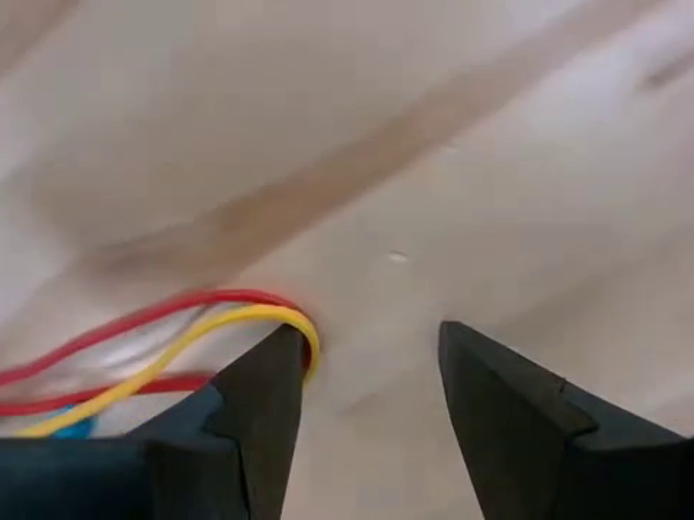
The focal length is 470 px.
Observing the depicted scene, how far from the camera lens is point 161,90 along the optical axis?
0.085 metres

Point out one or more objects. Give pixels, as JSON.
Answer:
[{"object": "red band", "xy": [217, 296]}]

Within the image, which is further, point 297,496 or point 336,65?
point 297,496

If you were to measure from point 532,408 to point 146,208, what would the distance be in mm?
79

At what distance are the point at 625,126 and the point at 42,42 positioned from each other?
0.109 meters

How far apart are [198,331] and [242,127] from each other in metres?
0.047

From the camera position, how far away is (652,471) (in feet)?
0.151

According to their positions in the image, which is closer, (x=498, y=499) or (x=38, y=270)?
(x=498, y=499)

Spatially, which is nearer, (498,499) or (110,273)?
(498,499)

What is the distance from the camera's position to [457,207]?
0.315 feet

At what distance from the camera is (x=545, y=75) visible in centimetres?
8.7

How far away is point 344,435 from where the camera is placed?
118 millimetres

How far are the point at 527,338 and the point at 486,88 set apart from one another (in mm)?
56

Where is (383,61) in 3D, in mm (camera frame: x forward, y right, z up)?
(85, 7, 36)

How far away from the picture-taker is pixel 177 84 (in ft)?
0.279

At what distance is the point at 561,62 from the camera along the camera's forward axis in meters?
0.086

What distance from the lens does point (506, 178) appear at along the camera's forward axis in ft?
0.308

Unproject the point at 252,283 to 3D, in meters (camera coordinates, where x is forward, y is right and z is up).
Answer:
(0.101, -0.021, -0.005)
